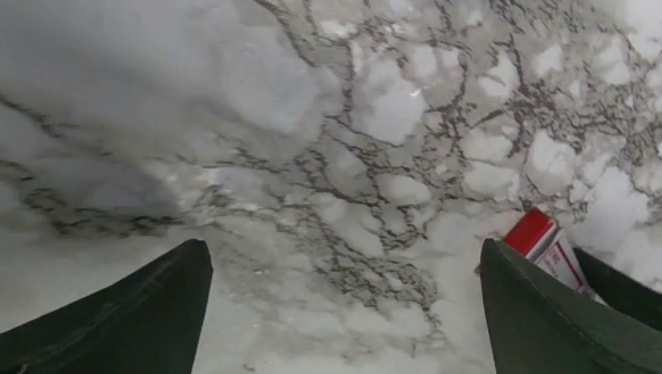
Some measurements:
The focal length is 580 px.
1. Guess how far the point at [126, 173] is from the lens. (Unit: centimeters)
Looks like 14.9 centimeters.
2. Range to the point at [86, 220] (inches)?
Looks like 5.9 inches.
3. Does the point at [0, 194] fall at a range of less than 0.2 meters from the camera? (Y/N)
Y.
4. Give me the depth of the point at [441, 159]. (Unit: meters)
Its depth is about 0.202 meters.
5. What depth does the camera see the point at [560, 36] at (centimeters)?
Maybe 20.5 centimeters.
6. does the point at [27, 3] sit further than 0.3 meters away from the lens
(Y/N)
N.
